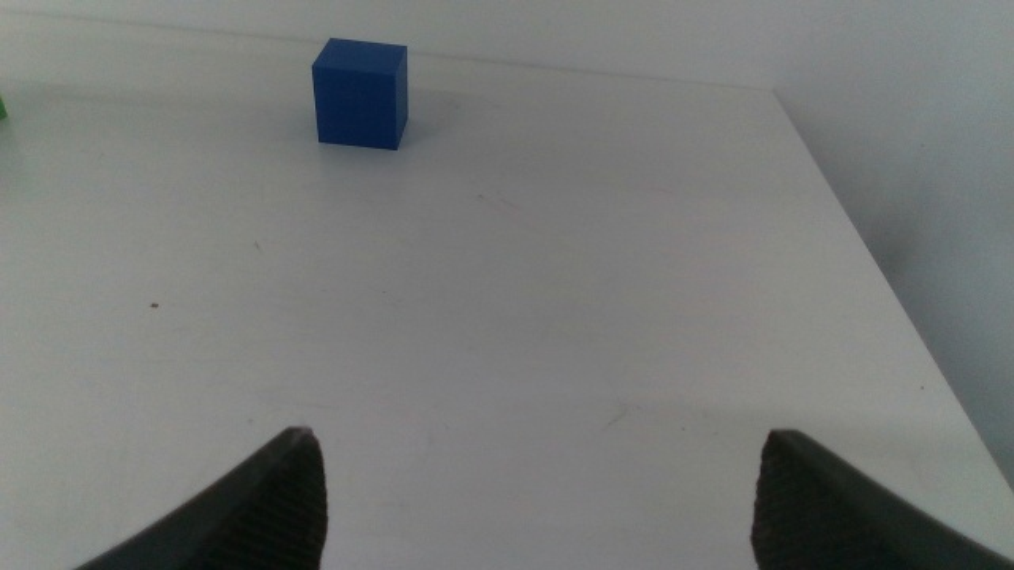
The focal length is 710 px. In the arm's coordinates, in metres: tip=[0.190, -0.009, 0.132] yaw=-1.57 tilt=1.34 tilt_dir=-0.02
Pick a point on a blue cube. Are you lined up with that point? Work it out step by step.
Blue cube: pixel (358, 92)
Going straight down, the gripper lands: below the image
Offset right in the image ≈ -0.094 m
Offset up in the image ≈ 0.358 m
Image right, in the arm's axes = (cos(yaw), sin(yaw)) = (cos(-1.57), sin(-1.57)) = (0.001, -1.000)
Image up, in the arm's axes = (-sin(yaw), cos(yaw)) = (1.000, 0.001)
Move = offset right · image right + offset up · image up = -0.094 · (0.001, -1.000) + 0.358 · (1.000, 0.001) = (0.358, 0.094) m
New position = tip + move = (0.190, -0.009) + (0.358, 0.094) = (0.548, 0.085) m
Length of the move = √(0.358² + 0.094²) = 0.370 m
Lined up (within 0.02 m)? 0.370 ≥ 0.02, so no
